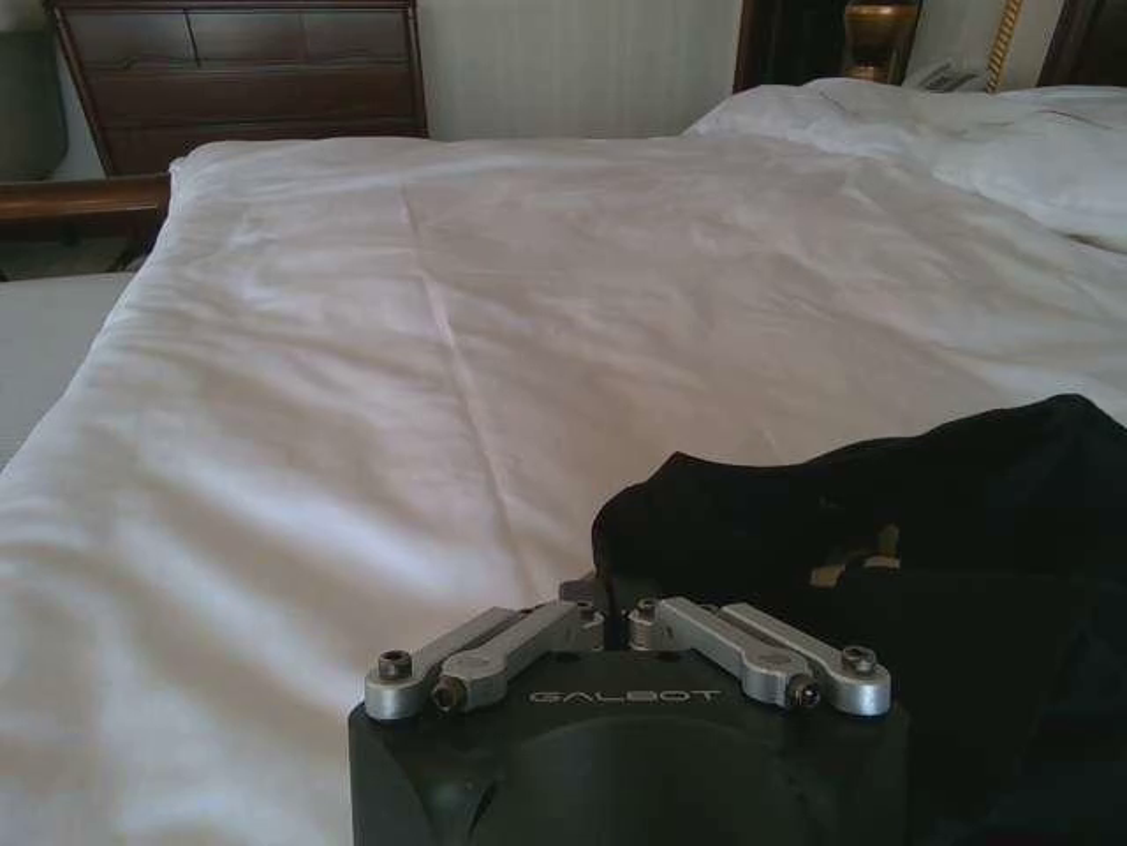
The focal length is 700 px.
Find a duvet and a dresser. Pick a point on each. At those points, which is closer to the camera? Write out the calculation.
Duvet: at (442, 355), depth ≈ 52.7 cm
Dresser: at (247, 64), depth ≈ 239.2 cm
Compare the depths: 52.7 < 239.2
Answer: duvet
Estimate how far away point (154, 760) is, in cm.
25.2
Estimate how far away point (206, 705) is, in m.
0.27
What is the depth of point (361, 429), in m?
0.45
